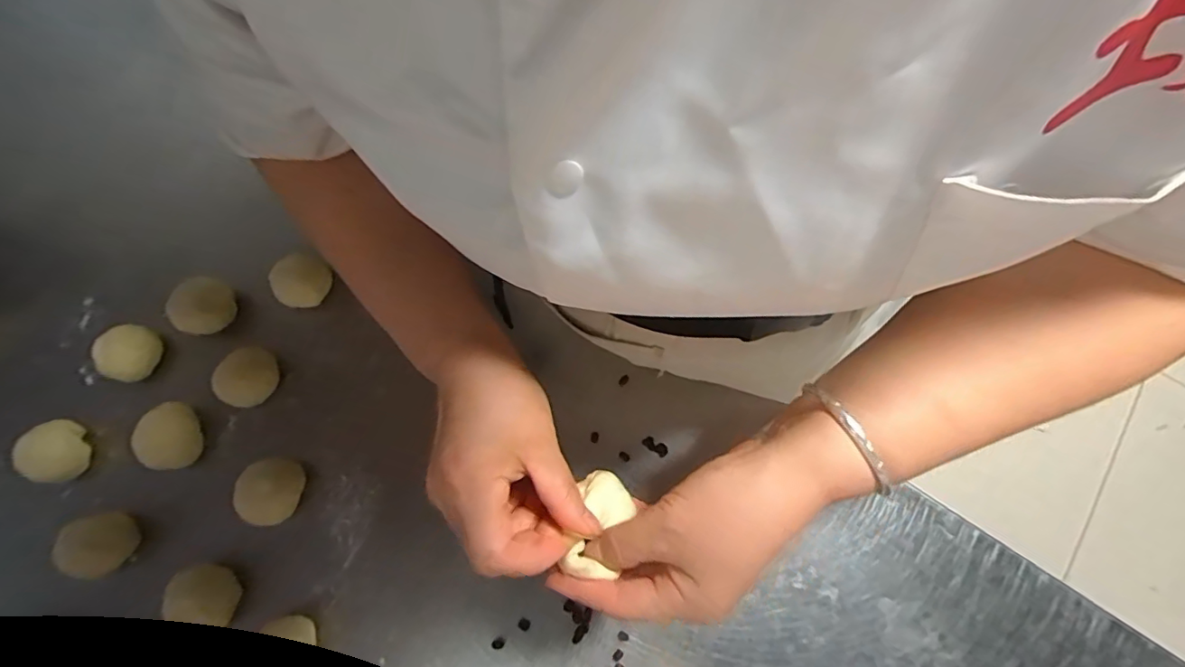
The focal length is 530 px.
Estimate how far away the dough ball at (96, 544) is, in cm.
45.7
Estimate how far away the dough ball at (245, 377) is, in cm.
49.8
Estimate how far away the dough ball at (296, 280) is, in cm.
52.4
